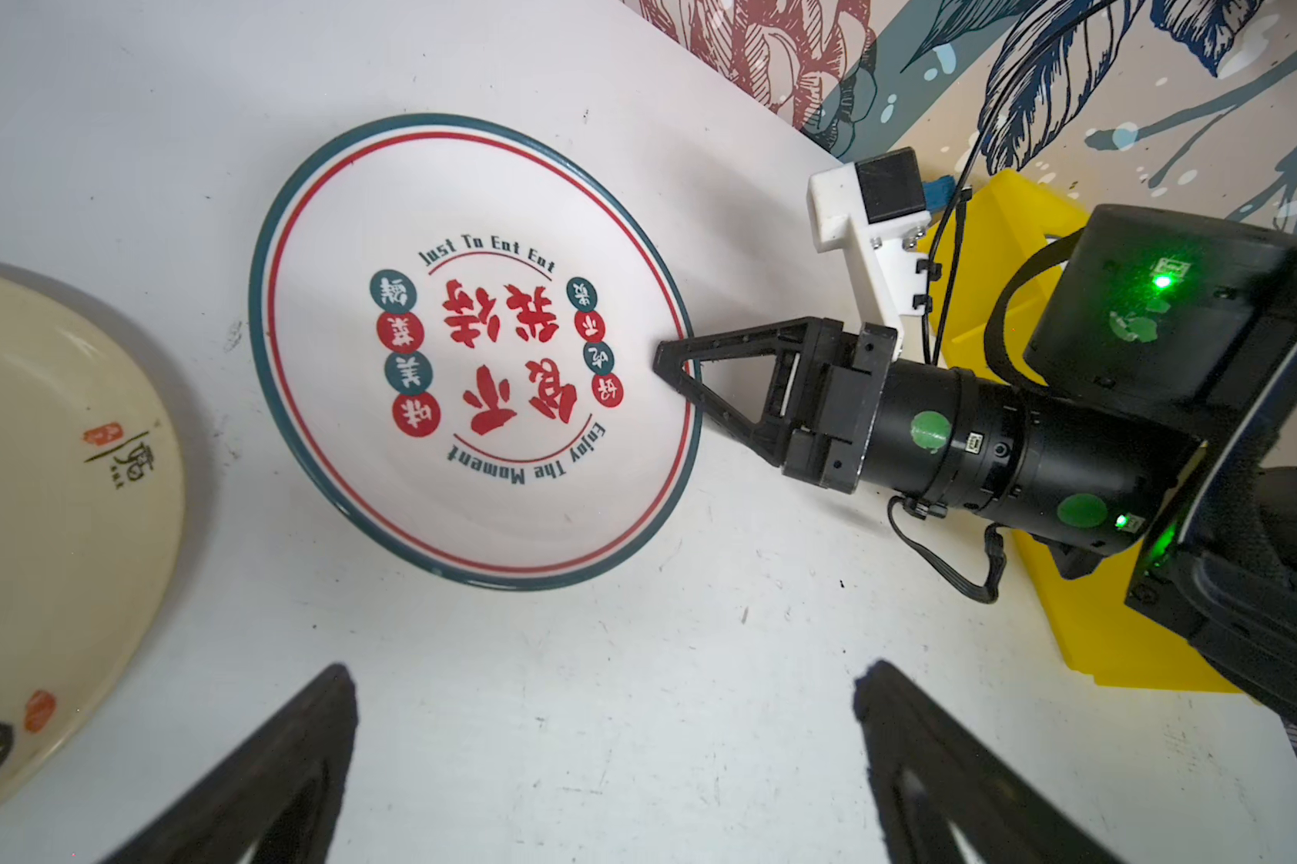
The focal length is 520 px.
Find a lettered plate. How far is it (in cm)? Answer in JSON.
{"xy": [467, 307], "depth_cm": 23.5}
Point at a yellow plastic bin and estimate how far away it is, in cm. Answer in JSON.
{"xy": [1114, 644], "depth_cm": 34.1}
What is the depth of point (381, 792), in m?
0.163
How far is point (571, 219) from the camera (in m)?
0.273
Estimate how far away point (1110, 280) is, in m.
0.177
